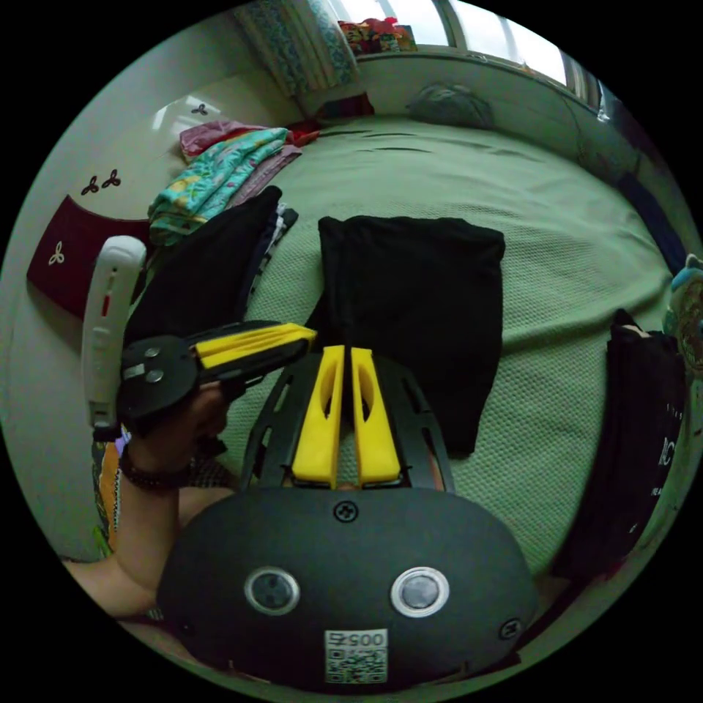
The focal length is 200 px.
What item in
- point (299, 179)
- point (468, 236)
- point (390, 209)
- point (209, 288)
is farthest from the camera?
point (299, 179)

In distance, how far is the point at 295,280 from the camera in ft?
1.169

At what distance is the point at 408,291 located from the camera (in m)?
0.283

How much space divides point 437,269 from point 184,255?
516 mm

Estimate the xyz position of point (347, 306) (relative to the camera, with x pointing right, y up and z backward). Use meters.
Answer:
(-0.009, 0.073, -0.293)

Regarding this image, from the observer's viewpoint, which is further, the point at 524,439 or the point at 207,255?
the point at 207,255

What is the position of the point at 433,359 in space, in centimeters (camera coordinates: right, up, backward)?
(10.3, -0.3, -25.4)

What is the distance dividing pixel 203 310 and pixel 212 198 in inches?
20.14

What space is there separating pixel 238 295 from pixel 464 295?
0.379 metres

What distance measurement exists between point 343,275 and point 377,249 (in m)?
0.074

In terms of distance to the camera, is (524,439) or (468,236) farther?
(468,236)

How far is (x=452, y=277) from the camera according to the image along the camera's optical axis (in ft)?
0.895

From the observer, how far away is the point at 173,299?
1.064 ft

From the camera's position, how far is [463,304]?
10.19 inches

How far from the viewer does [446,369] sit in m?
0.247

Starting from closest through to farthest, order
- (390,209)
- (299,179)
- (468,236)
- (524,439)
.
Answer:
(524,439) < (468,236) < (390,209) < (299,179)

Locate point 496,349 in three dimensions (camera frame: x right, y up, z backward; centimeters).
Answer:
(18.7, 0.9, -22.9)

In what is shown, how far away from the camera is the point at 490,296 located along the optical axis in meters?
0.249

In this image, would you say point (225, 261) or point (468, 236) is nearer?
point (468, 236)

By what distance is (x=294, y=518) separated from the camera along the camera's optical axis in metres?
0.043

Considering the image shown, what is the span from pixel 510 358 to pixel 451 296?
0.123 metres

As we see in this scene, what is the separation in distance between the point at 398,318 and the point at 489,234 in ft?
0.758

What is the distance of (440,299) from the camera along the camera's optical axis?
27.0 cm
